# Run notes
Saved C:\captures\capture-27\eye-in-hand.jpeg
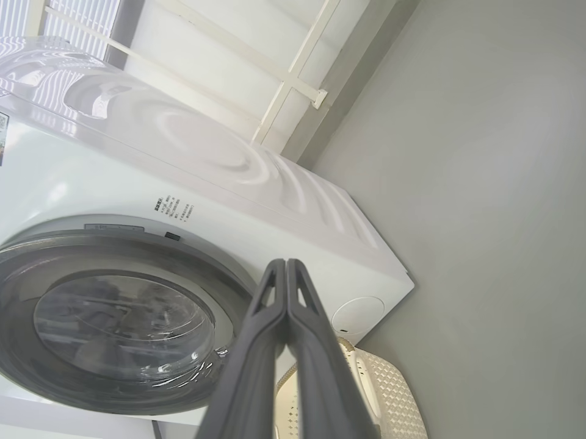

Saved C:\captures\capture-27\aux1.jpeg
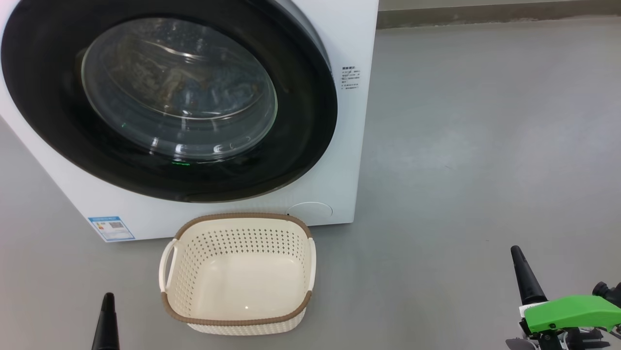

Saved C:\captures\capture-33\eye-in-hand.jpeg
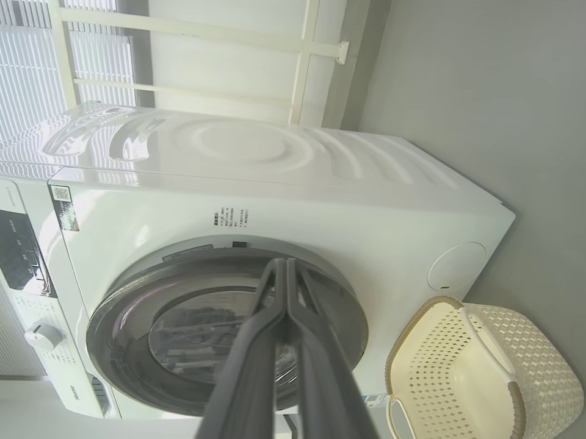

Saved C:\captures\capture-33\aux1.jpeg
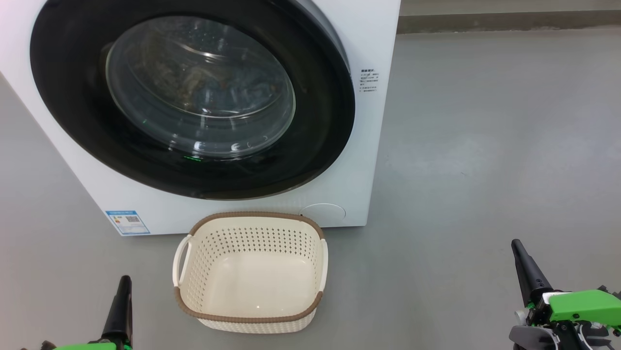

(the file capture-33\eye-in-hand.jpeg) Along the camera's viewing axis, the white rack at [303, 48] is 1179 millimeters out.
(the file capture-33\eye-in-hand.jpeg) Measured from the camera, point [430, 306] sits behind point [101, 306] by 114 millimeters.
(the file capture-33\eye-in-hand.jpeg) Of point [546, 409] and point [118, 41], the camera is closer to point [546, 409].
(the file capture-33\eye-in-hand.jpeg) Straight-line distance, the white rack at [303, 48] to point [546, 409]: 1238 millimeters.
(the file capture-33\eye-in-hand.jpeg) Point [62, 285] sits 444 millimeters from the camera.
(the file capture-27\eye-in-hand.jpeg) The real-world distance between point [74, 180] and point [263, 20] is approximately 1061 millimeters.
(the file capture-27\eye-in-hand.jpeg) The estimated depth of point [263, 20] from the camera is 1158 millimeters.
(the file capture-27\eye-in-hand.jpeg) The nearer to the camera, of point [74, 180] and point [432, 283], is point [74, 180].
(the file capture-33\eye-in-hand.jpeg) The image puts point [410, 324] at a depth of 538 millimeters.
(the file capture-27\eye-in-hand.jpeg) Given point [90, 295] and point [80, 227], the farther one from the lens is point [90, 295].
